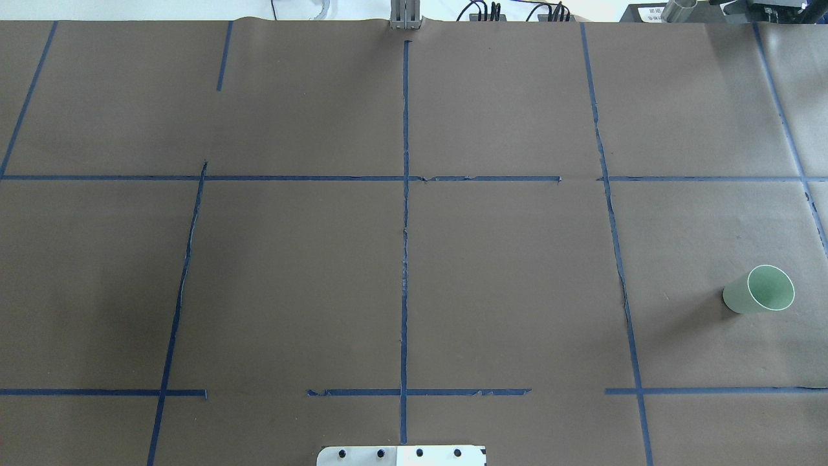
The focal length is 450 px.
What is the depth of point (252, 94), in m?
0.97
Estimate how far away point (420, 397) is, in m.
0.76
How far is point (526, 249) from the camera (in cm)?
85.1
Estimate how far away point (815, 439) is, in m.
0.74
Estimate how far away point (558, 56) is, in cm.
101.2
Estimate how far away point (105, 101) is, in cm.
95.1
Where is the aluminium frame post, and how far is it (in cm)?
(404, 14), 99.0 cm
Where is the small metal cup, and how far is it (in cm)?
(675, 11), 107.4 cm
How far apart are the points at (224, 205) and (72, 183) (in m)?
0.31
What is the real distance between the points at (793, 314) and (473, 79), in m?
0.76
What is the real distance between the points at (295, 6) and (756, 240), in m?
1.20
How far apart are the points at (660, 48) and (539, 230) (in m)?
0.55
